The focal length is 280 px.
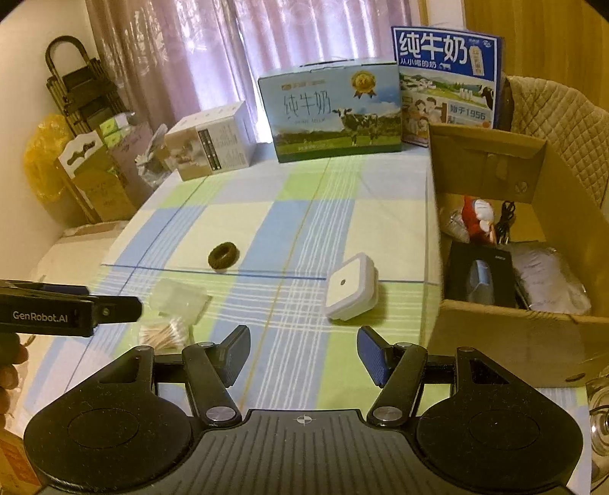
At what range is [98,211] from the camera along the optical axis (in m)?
1.120

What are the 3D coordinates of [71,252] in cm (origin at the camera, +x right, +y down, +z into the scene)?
(-119.3, -5.7, 110.0)

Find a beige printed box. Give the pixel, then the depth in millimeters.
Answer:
(211, 141), 565 millimeters

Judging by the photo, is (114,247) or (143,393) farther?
(114,247)

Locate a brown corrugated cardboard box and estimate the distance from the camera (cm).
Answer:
(491, 343), 16.7 cm

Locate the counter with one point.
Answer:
(305,213)

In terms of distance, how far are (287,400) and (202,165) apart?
554 mm

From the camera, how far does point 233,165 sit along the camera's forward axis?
613 millimetres

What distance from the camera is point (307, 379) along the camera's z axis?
271mm

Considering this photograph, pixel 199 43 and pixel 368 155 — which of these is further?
pixel 199 43

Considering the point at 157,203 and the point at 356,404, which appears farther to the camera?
the point at 157,203

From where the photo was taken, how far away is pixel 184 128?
0.551 metres

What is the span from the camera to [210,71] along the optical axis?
125.6 cm

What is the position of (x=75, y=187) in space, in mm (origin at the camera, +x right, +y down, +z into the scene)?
(-1160, -384, 1056)

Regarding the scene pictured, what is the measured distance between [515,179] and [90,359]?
0.727m

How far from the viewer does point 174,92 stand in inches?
53.23

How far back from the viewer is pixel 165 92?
4.446 feet

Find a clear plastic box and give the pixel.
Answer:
[179,299]

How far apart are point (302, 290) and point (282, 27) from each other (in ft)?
4.549

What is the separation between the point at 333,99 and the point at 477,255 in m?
0.395

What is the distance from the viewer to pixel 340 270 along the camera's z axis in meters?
0.322

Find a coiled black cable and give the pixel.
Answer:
(504, 223)
